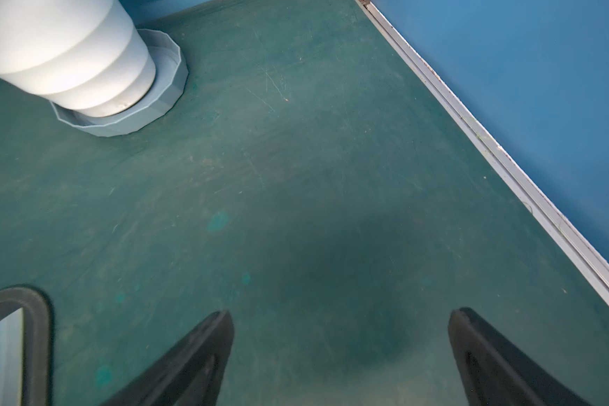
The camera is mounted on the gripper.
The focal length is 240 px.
**Question:** how far do I still have to push forward to be even with the white plant pot at (72, 49)
(A) 26.0 centimetres
(B) 14.7 centimetres
**Answer:** B

**Question:** Estimate the left/right move needed to align the gripper with the white plant pot at (72, 49).
(A) left: 20.8 centimetres
(B) right: 20.8 centimetres
**Answer:** A

